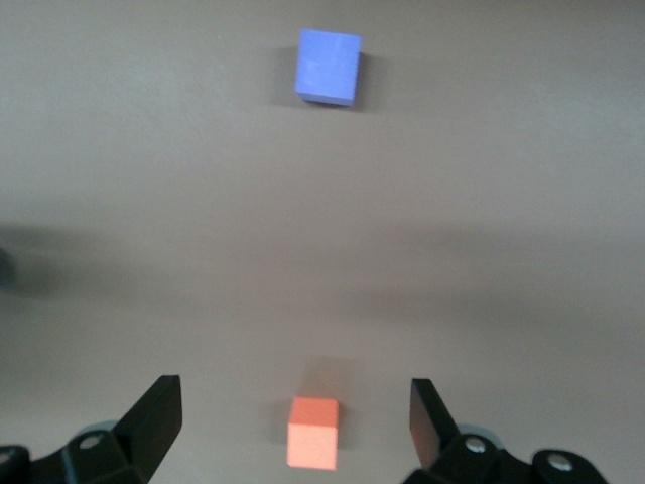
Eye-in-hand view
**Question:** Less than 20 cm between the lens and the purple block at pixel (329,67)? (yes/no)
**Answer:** no

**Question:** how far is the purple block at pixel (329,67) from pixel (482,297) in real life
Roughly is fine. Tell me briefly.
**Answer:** It comes to 33 cm.

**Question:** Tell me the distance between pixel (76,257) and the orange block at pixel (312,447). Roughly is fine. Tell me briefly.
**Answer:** I get 39 cm.

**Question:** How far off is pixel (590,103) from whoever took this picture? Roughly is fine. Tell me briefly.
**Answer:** Looks like 44 cm.

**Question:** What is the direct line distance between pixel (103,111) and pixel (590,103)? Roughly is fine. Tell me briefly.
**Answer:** My estimate is 57 cm.

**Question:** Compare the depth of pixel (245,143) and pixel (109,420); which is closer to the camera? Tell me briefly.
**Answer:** Pixel (245,143), by the look of it.

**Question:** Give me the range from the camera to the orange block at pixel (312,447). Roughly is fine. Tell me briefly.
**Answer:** 50 cm, roughly.

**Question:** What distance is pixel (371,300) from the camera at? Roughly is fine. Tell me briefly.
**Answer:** The camera is 51 cm from pixel (371,300).

